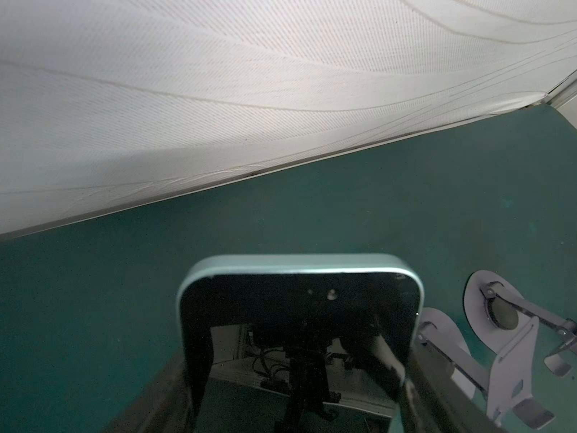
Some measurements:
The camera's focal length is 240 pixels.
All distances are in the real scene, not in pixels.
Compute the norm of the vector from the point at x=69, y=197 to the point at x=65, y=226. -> 0.029 m
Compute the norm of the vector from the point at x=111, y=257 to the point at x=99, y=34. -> 0.165 m
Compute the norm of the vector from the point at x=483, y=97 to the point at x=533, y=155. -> 0.131 m
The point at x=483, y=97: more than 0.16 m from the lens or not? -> yep
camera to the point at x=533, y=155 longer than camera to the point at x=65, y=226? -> yep
